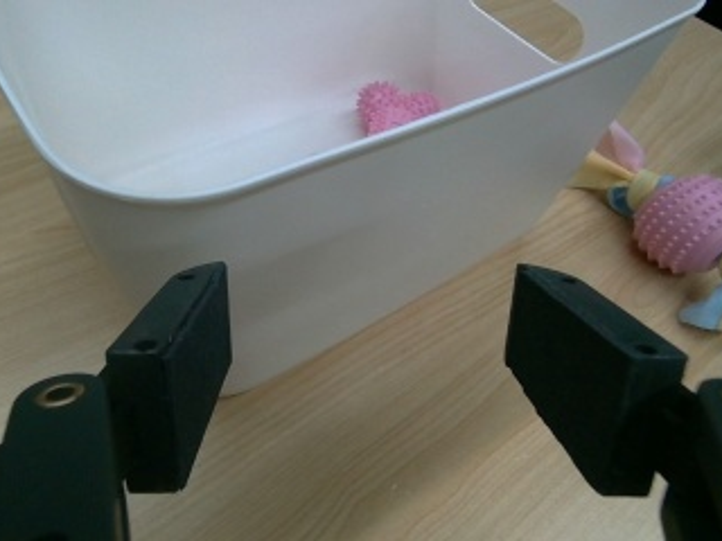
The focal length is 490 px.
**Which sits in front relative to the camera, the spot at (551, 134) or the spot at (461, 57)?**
That would be the spot at (551, 134).

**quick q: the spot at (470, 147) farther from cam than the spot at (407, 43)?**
No.

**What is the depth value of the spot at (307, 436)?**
225 mm or so.

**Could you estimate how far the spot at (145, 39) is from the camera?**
About 244 mm.

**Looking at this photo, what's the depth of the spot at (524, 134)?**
The camera is 176 mm from the spot at (524, 134).

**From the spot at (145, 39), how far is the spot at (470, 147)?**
roughly 187 mm

